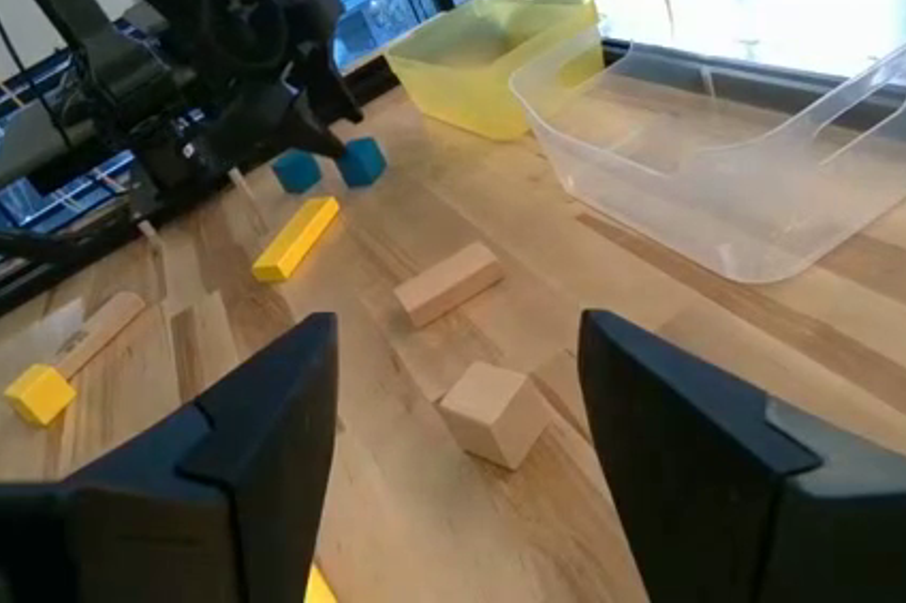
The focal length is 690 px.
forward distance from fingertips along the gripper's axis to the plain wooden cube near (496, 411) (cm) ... 14.4
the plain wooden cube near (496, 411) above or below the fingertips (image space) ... below
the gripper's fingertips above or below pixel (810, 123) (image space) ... below
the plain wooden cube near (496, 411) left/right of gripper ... right
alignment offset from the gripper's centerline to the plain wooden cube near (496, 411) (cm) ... right: 2.9 / down: 11.9
